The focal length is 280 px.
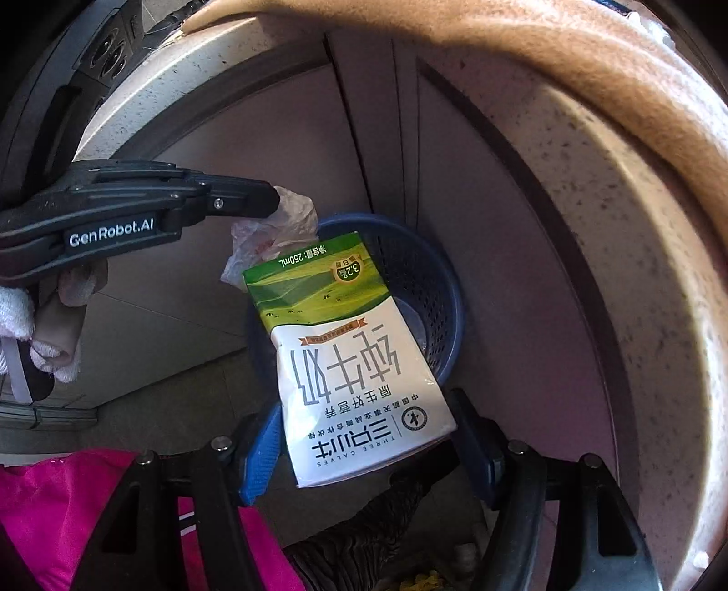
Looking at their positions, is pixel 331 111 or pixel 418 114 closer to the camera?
pixel 418 114

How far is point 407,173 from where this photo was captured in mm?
312

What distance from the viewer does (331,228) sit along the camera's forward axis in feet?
1.153

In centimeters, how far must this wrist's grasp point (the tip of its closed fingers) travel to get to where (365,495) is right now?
82.5

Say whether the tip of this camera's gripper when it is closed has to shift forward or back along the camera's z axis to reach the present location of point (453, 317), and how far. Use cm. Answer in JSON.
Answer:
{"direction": "forward", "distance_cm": 15.5}

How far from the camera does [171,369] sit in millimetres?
789

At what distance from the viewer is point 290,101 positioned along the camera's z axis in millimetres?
190

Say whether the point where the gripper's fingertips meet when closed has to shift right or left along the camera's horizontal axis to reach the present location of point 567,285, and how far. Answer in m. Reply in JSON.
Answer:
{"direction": "right", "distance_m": 0.090}

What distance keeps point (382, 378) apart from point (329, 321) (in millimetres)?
33

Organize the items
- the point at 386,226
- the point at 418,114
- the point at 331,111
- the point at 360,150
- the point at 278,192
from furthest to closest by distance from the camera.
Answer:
the point at 386,226 → the point at 360,150 → the point at 331,111 → the point at 418,114 → the point at 278,192

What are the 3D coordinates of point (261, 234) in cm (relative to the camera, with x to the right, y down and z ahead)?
(-6.2, -4.7, 15.3)

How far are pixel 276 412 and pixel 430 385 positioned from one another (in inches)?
2.31

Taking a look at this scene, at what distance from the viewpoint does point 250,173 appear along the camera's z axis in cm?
25.8

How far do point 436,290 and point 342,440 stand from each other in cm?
26.3

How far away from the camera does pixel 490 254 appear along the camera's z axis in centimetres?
17.9

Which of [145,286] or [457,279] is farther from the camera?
[145,286]

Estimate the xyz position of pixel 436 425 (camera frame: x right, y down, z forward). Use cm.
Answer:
(2.6, 4.1, 9.5)

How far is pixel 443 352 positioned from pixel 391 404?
21.4cm

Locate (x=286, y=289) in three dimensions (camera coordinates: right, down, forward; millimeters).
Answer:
(-36, -11, 123)

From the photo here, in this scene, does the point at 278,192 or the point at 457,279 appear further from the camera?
the point at 457,279

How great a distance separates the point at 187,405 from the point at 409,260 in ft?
3.246

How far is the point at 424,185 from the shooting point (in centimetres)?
27.4

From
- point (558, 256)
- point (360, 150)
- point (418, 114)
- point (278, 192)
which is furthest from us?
point (360, 150)

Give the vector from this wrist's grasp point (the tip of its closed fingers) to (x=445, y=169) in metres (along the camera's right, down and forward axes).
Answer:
(0.062, -0.154, 0.069)

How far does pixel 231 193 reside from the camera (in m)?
0.115

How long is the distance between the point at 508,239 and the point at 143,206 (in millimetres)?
174

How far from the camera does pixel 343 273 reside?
12.6 cm
